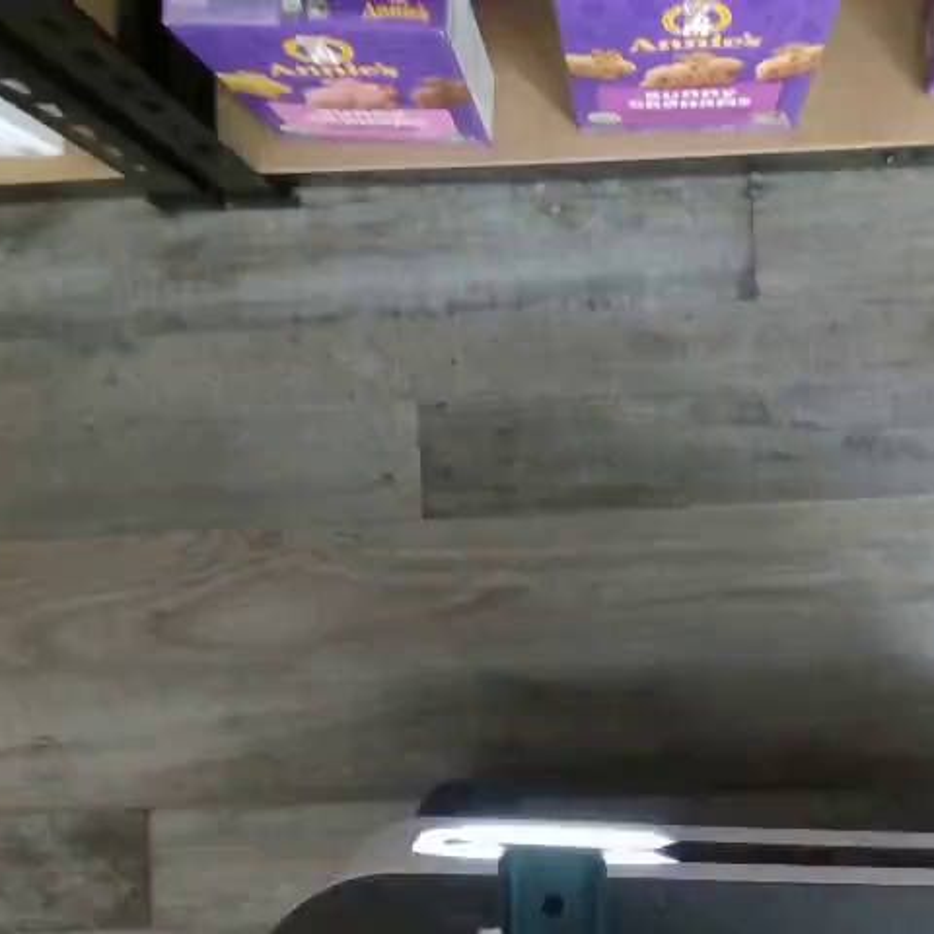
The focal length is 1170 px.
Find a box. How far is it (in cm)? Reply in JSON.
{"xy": [333, 69], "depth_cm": 62.3}
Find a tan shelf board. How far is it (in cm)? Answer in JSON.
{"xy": [868, 106], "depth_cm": 74.8}
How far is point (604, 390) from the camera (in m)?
0.822
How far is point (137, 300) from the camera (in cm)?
84.8
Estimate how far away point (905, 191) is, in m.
0.814
